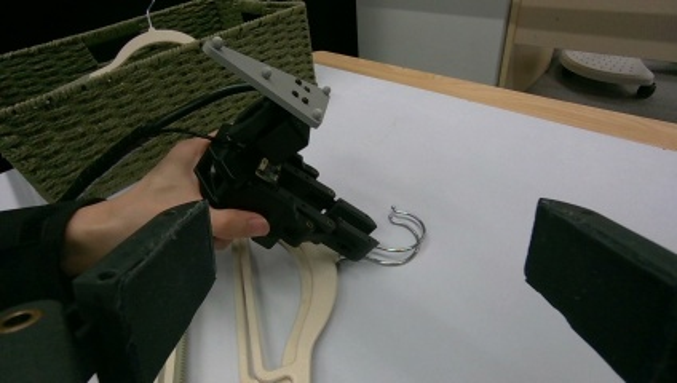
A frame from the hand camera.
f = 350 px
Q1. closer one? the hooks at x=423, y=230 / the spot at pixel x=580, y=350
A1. I'd say the spot at pixel x=580, y=350.

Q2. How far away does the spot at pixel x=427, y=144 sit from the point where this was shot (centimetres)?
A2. About 38.8 cm.

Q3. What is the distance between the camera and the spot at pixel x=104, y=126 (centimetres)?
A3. Estimated at 36.1 cm.

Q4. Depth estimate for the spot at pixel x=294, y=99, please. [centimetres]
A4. About 20.9 cm.

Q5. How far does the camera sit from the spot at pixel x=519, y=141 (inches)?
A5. I'd say 14.5 in.

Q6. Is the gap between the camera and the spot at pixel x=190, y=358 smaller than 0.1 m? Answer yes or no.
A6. No.

